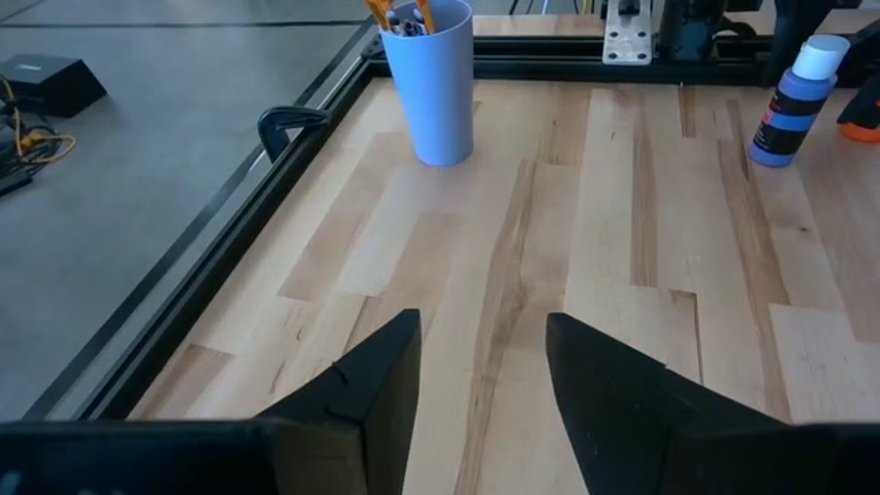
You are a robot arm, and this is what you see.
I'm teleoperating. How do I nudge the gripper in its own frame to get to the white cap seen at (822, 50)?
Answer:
Right: 25.8 cm / up: 8.3 cm / forward: 24.8 cm.
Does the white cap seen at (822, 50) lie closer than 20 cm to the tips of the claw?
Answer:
No.
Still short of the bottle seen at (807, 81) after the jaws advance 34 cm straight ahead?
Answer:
No.
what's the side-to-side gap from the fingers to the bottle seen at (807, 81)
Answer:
Right: 25.9 cm.
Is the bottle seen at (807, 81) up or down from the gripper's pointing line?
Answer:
Up.
